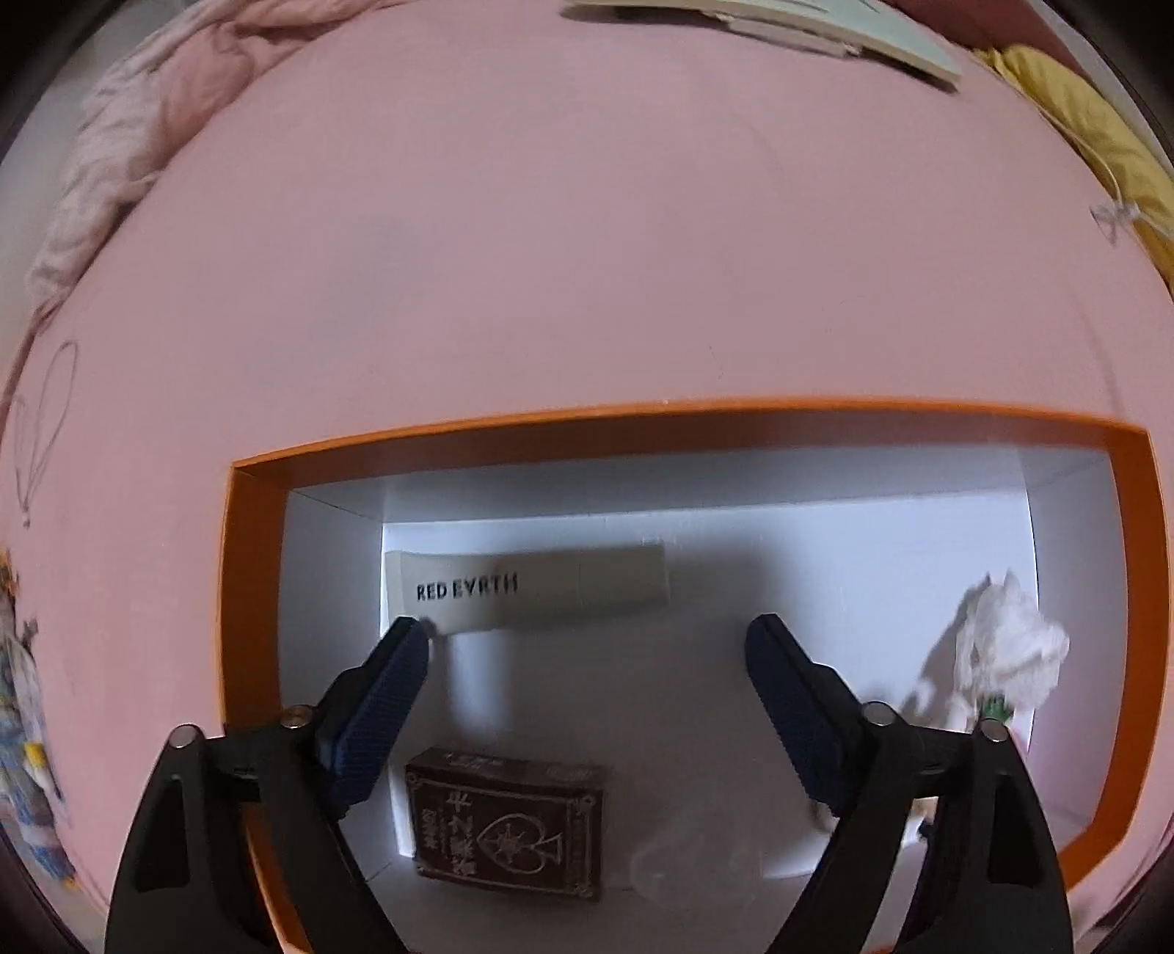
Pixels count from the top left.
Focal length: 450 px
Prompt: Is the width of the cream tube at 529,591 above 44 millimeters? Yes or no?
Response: no

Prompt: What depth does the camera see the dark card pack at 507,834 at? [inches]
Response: Depth: 3.7 inches.

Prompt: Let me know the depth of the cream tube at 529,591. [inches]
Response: Its depth is about 4.7 inches.

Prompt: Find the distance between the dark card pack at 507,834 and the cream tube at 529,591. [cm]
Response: Just about 6.8 centimeters.

